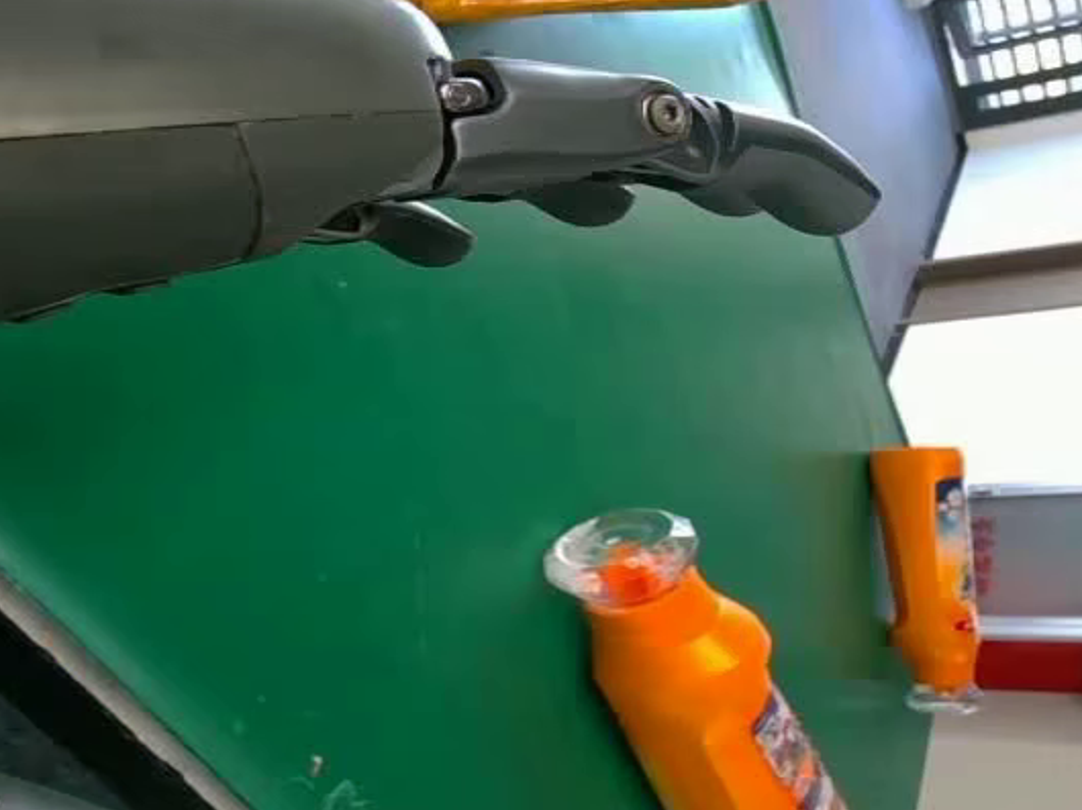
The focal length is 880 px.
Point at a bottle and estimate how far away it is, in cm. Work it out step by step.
Location: (919, 474)
Endpoints: (915, 448), (944, 710)
Size in pixels = sqrt((944 - 915)^2 + (710 - 448)^2) = 264 px
Real size: about 18.2 cm
Depth = focal length * real size / size in pixels = 880 * 18.2 / 264 = 60.7 cm
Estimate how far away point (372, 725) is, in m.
0.270
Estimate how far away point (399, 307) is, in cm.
29.4
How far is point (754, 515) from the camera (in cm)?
47.9
